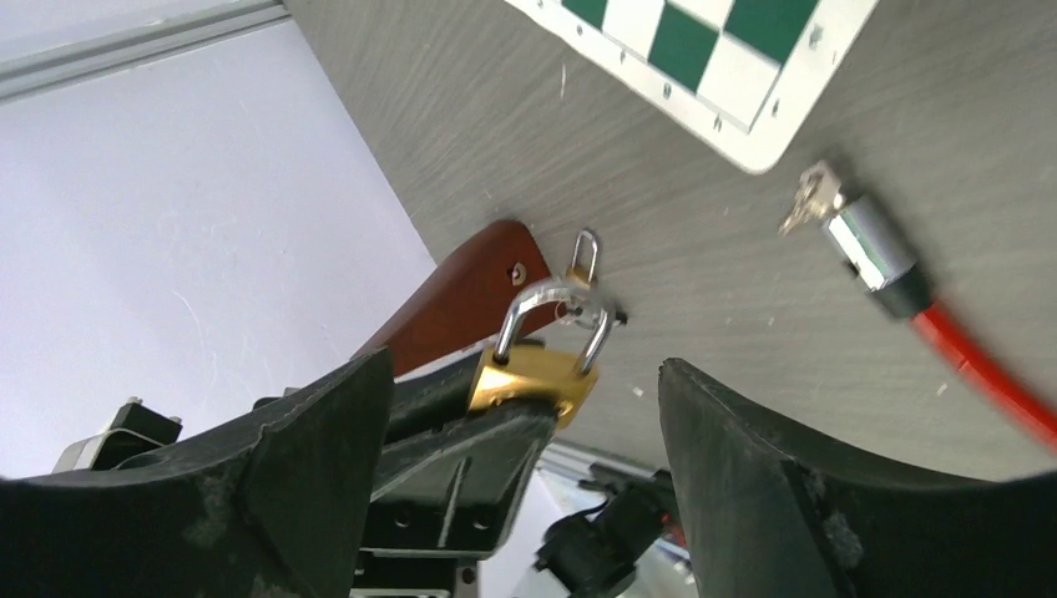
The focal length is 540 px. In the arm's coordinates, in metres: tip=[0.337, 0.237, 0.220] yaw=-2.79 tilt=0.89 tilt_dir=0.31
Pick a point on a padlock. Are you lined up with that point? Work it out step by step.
Padlock: pixel (534, 378)
Going straight down, the gripper lands at: (886, 122)
Error right in the image ≈ -0.002 m
Error up in the image ≈ -0.017 m
Image right, in the arm's axes = (cos(yaw), sin(yaw)) = (cos(-2.79), sin(-2.79)) = (-0.939, -0.344)
Image up, in the arm's axes = (-sin(yaw), cos(yaw)) = (0.344, -0.939)
Move = error right * image right + error up * image up = -0.002 * (-0.939, -0.344) + (-0.017) * (0.344, -0.939) = (-0.004, 0.017) m
Goal = tip + move = (0.337, 0.237) + (-0.004, 0.017) = (0.333, 0.254) m
Distance to move = sqrt((-0.004)^2 + 0.017^2) = 0.017 m
Lined up (within 0.02 m)? 0.017 < 0.02, so yes
